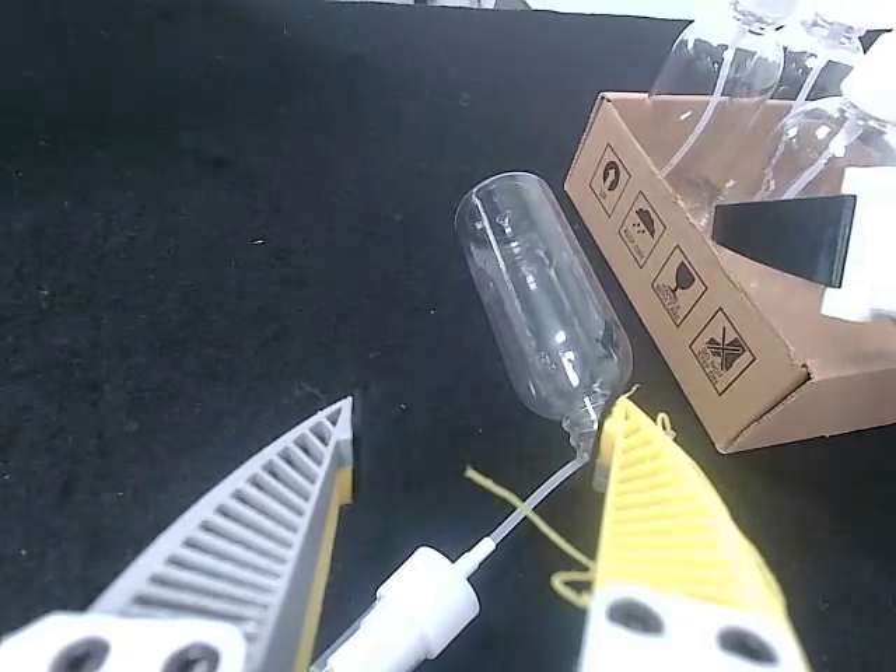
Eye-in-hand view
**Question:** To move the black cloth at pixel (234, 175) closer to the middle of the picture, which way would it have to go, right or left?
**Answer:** right

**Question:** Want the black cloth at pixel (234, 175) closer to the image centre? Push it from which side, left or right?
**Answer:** left

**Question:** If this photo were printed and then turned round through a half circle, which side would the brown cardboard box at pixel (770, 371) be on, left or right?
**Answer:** left

